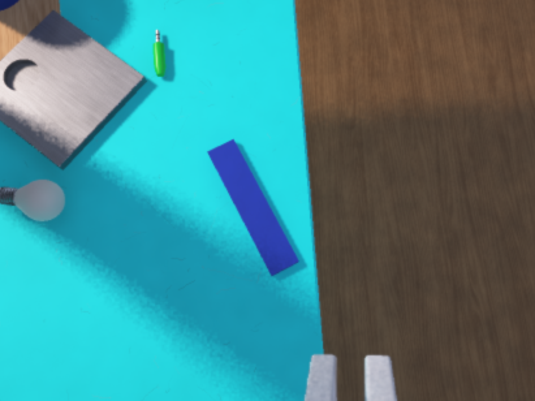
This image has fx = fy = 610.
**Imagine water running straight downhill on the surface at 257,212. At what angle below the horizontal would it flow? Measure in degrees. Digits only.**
0

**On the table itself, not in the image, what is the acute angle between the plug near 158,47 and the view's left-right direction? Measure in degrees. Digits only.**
84

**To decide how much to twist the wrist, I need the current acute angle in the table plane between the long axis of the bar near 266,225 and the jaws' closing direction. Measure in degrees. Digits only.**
61

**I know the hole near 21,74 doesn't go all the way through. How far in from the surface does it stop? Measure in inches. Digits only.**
0.3

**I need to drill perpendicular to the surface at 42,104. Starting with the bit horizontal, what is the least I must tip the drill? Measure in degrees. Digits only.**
90

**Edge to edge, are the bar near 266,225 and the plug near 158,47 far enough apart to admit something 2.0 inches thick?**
yep

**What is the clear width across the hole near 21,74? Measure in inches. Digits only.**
1.2

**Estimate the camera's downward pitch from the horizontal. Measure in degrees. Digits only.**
74

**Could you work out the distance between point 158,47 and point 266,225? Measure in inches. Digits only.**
7.1

